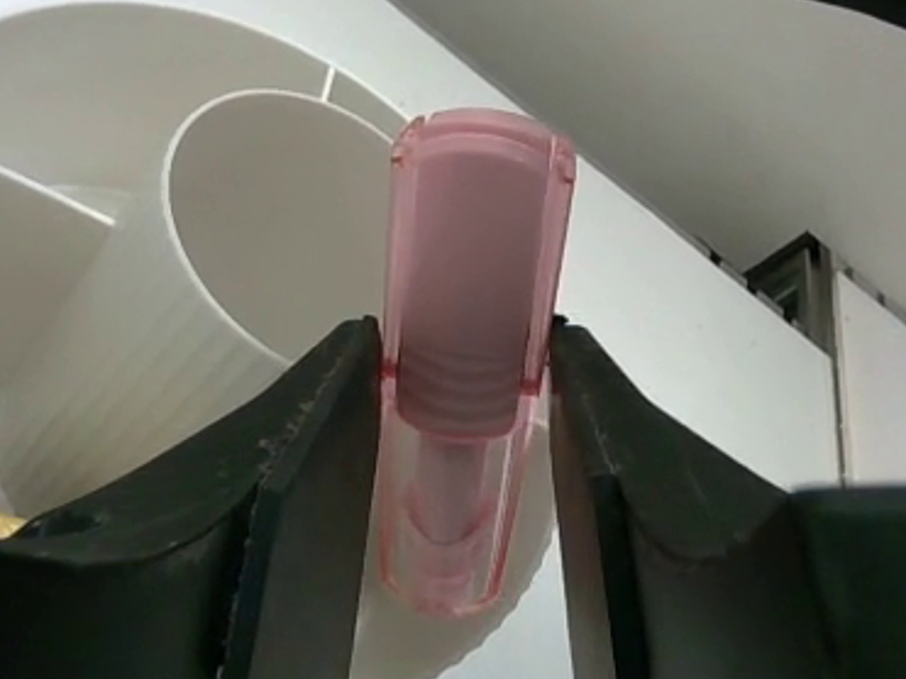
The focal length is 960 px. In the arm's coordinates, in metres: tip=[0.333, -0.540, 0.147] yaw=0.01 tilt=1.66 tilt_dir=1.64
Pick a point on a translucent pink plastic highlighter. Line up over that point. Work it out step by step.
Translucent pink plastic highlighter: pixel (474, 257)
Where the gripper would land: (459, 349)
Offset right in the image ~ -0.008 m
Offset up in the image ~ 0.002 m
Image right, in the arm's axes = (cos(yaw), sin(yaw)) = (cos(0.01), sin(0.01)) = (1.000, 0.010)
Image up, in the arm's axes = (-sin(yaw), cos(yaw)) = (-0.010, 1.000)
Move = offset right * image right + offset up * image up = -0.008 * (1.000, 0.010) + 0.002 * (-0.010, 1.000) = (-0.008, 0.002) m
New position = tip + move = (0.333, -0.540) + (-0.008, 0.002) = (0.325, -0.538) m
Distance to move = sqrt((-0.008)**2 + 0.002**2) = 0.008 m
Lined up to begin with (within 0.02 m)? 0.008 < 0.02, so yes
